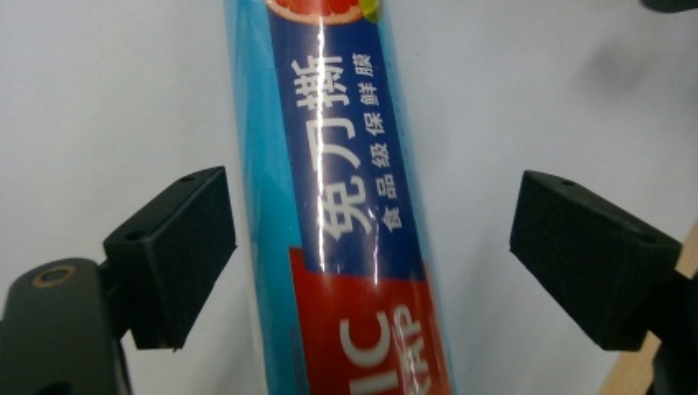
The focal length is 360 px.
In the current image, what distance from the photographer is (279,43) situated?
102mm

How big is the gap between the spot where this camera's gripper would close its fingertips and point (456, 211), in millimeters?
54

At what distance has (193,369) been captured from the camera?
0.459 feet

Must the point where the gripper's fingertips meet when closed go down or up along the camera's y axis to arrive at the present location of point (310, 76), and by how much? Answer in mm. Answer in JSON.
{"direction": "up", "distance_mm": 36}

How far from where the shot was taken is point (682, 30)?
173 millimetres

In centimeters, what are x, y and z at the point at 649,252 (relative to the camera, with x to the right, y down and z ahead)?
(5.5, 1.0, 6.4)

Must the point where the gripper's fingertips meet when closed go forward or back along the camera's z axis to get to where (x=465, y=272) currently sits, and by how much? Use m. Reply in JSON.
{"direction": "forward", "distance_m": 0.037}

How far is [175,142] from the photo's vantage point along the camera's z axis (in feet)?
0.503

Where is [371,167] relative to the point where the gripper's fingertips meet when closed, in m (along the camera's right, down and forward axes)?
(-0.004, -0.010, -0.015)

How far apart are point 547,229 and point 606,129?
0.109 m

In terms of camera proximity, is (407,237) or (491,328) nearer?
(407,237)

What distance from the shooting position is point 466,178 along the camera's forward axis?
154 mm

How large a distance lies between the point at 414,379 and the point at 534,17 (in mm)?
170

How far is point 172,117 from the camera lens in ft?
0.508

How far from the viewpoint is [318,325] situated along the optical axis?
0.089 metres

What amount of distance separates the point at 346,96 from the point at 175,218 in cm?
5.4

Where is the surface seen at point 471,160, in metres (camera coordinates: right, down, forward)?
(0.053, -0.016, 0.156)

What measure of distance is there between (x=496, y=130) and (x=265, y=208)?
0.112 meters

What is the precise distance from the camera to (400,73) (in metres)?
0.160

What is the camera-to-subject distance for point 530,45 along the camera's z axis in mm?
167

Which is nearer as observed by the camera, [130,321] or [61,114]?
[130,321]

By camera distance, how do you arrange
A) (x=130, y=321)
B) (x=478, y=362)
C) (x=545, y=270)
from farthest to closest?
(x=478, y=362)
(x=545, y=270)
(x=130, y=321)

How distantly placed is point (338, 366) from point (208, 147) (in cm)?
10.8

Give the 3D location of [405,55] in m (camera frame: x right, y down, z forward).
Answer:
(0.026, -0.065, 0.162)

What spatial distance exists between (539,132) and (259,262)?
0.134 m

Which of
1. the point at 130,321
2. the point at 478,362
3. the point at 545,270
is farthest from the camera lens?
the point at 478,362

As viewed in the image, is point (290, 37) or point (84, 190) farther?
point (84, 190)
